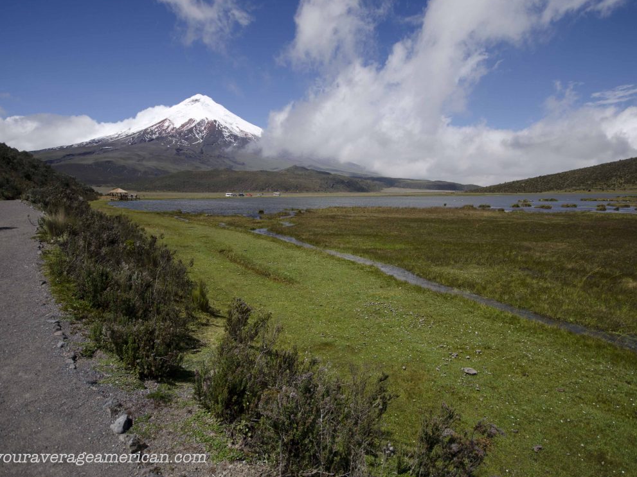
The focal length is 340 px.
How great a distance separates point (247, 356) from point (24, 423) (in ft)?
11.4

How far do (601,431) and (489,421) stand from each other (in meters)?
2.64

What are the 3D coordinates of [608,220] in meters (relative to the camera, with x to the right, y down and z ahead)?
(49.82, -3.04, 57.14)

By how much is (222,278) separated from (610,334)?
19.0 meters

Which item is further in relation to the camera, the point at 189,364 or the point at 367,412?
the point at 189,364

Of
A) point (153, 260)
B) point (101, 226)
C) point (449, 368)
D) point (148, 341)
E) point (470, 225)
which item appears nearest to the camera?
point (148, 341)

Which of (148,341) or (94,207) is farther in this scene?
(94,207)

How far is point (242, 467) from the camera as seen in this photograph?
5.01 m

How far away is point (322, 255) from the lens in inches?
1151

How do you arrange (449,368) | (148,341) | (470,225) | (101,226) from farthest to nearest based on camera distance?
(470,225) > (101,226) > (449,368) > (148,341)

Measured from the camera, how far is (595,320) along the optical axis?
15.5 metres

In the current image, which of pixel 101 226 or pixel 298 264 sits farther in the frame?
pixel 298 264

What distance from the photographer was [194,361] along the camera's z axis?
9.05m

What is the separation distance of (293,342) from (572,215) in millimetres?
75958

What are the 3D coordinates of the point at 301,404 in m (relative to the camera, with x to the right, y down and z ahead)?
(-0.26, 2.65, 5.39)

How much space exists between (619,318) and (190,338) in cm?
1896

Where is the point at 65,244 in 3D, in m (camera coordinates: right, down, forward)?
(-11.16, 0.30, 15.14)

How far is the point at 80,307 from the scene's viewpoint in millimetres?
10236

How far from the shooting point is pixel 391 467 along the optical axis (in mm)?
6088

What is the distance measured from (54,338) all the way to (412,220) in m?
60.9

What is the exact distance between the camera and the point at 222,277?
20009 mm

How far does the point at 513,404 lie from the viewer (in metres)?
8.92

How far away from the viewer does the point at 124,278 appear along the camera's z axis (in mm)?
11041
